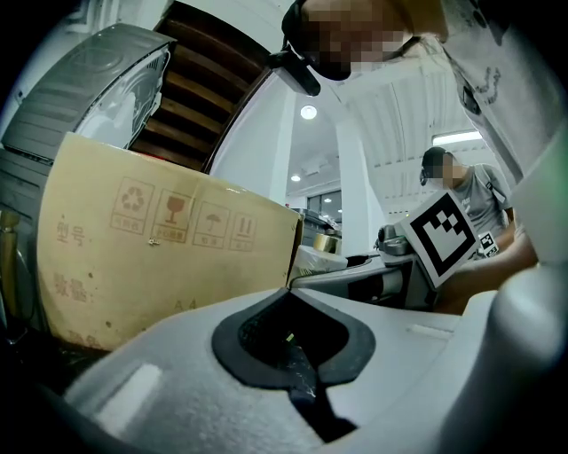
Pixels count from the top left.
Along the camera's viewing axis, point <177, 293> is 6.1in out.
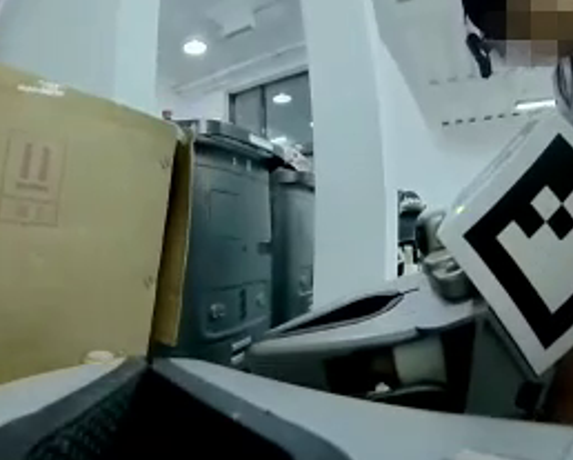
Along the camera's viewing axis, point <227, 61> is 245.6in out.
